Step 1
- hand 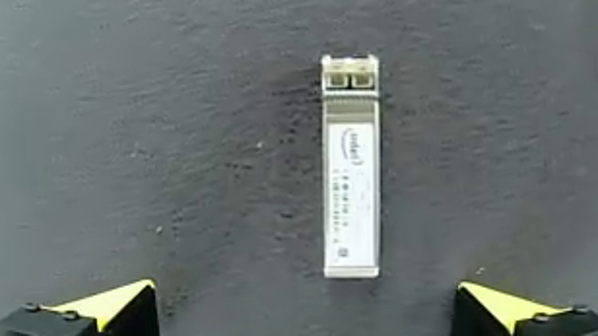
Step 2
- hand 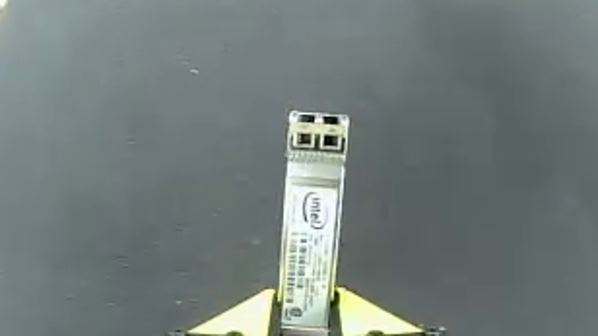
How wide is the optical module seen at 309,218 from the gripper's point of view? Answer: 1.4cm
